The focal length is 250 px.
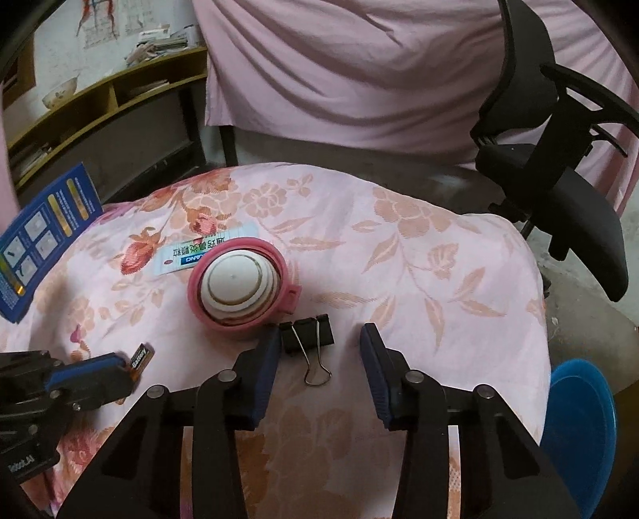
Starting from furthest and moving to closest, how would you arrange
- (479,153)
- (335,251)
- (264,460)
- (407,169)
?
(407,169), (479,153), (335,251), (264,460)

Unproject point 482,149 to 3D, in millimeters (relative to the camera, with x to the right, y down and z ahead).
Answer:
(329, -231, 365)

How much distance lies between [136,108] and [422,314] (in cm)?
104.3

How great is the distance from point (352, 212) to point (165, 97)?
1.390 meters

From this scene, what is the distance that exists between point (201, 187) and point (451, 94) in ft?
2.559

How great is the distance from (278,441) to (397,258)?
115mm

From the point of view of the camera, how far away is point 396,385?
0.238 ft

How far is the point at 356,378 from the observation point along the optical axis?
10.5 centimetres

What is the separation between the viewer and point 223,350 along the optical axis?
116 mm

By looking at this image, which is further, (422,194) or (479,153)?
(422,194)

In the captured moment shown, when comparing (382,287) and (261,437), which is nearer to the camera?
(261,437)

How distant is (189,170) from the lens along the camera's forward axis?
124.6 cm

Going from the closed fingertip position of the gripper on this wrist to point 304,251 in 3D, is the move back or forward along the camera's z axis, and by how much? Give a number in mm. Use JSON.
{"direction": "forward", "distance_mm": 21}

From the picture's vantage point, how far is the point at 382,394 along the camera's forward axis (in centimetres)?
7.3

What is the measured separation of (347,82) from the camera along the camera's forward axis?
653 millimetres

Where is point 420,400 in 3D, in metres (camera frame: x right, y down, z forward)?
(0.032, 0.041, 0.063)

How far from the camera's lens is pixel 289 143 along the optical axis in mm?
1004

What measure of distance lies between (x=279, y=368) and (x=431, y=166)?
3.061 feet

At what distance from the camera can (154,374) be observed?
0.331 feet

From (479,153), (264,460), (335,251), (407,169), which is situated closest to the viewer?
(264,460)

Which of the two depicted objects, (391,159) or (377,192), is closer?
(377,192)

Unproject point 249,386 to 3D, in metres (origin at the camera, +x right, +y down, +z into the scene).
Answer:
(-0.023, 0.041, 0.074)

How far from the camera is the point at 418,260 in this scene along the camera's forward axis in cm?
13.5

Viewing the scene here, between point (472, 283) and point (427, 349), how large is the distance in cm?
4.9

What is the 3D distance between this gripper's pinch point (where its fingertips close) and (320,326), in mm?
13

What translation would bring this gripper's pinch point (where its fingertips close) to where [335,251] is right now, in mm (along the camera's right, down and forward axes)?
(10, -45, 17)

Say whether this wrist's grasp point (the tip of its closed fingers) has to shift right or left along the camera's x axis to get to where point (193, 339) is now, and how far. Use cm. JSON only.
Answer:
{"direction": "left", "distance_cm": 6.9}
